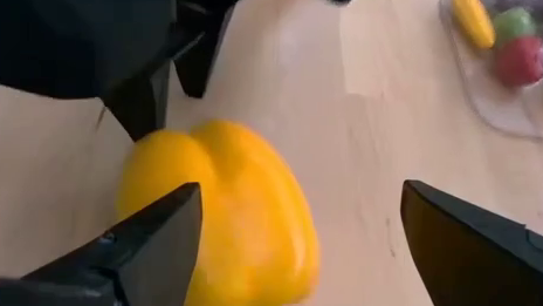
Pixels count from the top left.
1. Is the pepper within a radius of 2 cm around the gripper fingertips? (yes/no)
no
